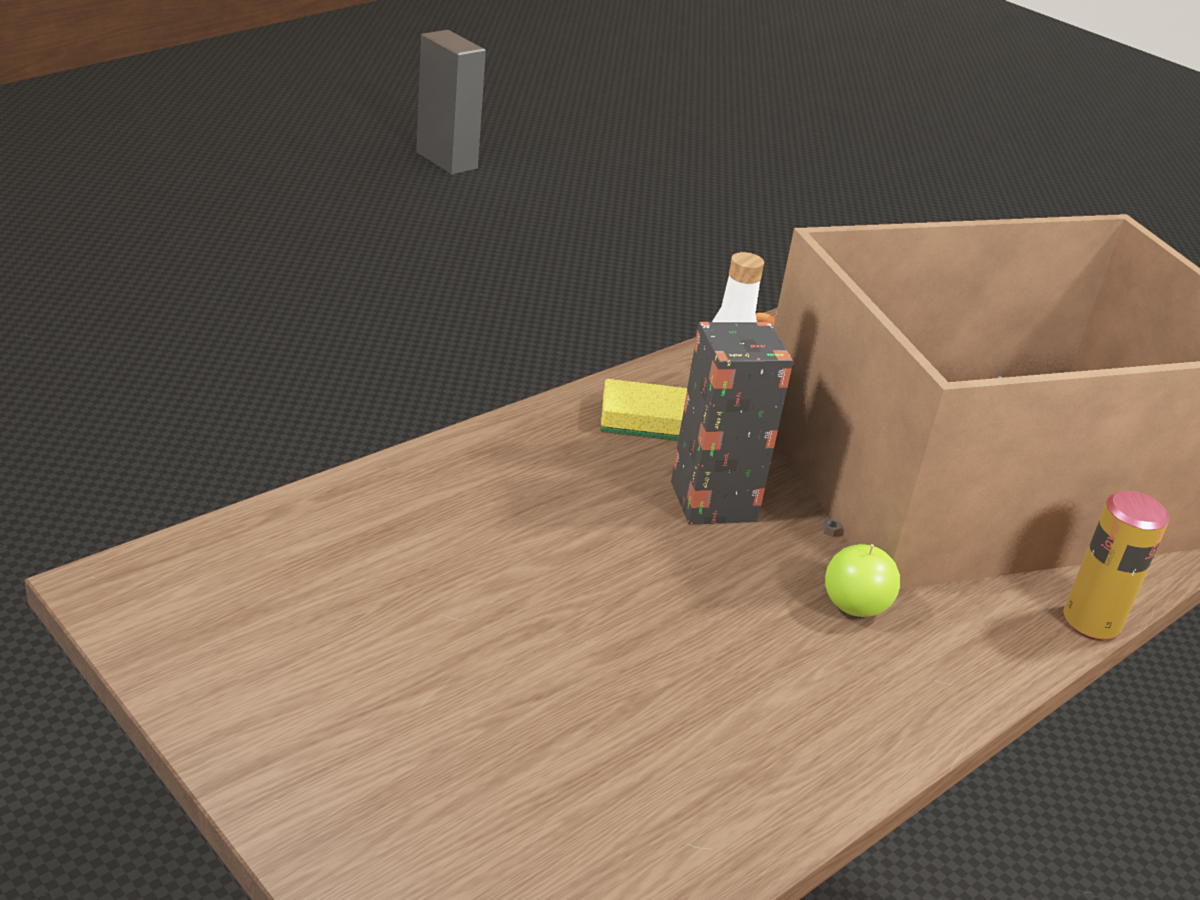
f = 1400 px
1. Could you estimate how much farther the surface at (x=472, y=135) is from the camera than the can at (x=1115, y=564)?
2.81 meters
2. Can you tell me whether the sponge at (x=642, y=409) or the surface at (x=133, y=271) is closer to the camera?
The sponge at (x=642, y=409)
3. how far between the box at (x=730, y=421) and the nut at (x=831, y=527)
0.16 meters
